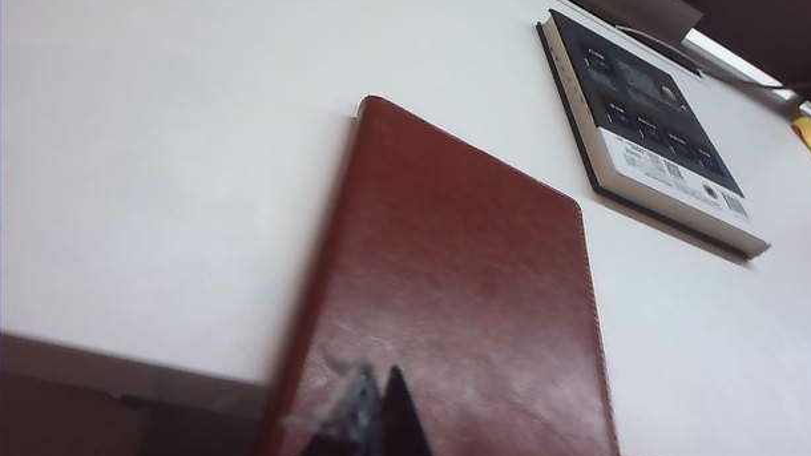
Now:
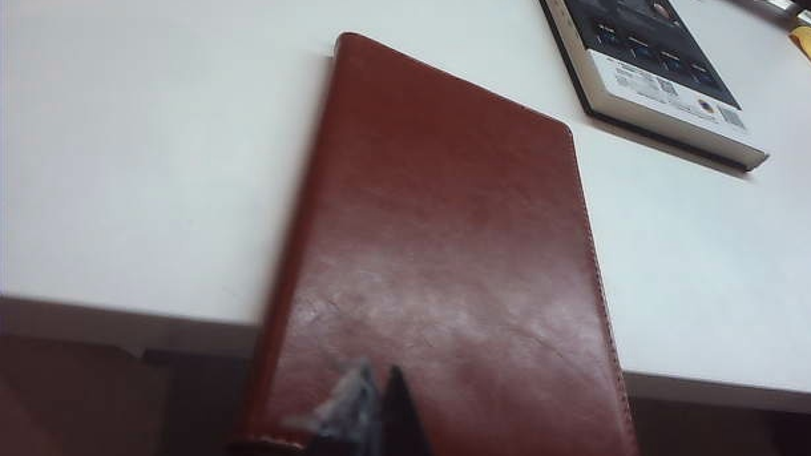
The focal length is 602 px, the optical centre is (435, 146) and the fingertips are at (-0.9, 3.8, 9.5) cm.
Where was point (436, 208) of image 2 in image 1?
[448, 277]
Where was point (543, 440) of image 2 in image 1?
out of view
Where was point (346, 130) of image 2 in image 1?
[366, 193]
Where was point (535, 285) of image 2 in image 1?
[540, 364]
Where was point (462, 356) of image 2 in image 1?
[466, 434]
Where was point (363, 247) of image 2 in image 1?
[376, 313]
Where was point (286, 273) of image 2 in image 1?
[299, 335]
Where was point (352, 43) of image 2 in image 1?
[376, 106]
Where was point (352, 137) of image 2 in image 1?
[372, 200]
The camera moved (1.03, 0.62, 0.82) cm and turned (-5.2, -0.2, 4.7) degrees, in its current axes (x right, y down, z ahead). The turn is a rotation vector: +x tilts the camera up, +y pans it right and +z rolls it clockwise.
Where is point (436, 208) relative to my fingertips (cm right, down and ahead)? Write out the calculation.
Match in image 1: (448, 277)
Lens distortion: small
Without the rotation = (448, 277) rotated by (5.2, 0.2, -4.7) degrees = (458, 219)
Shift in x = 458 − 436 = 22 px
Pixels from centre = 458 − 435 = 23 px
Depth = (focal length × move right − pixels from centre × move ahead) / shift = (602 × 1.03 − 23 × 0.82) / 22 = (620.06 − 18.86) / 22 = 601.2 / 22 = 27.3 cm
Right of the camera = (x − centre x) × depth / focal length = (436 − 435) × 27.3 / 602 = 0.0 cm
Down from the camera = (y − centre y) × depth / focal length = (208 − 146) × 27.3 / 602 = 2.8 cm
From the fingertips = (right, down, depth) − fingertips = (0.0, 2.8, 27.3) − (-0.9, 3.8, 9.5) = (0.9, -1.0, 17.8) cm
Between the fingers? no
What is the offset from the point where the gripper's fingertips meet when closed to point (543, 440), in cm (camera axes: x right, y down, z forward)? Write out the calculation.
Match in image 1: out of view, so can't triangulate
Depth ≈ 21.2 cm
Right of the camera = (x − centre x) × depth / focal length = (543 − 435) × 21.2 / 602 = 3.8 cm
Down from the camera = (y − centre y) × depth / focal length = (440 − 146) × 21.2 / 602 = 10.4 cm
From the fingertips = (right, down, depth) − fingertips = (3.8, 10.4, 21.2) − (-0.9, 3.8, 9.5) = (4.7, 6.6, 11.7) cm
Between the fingers? no
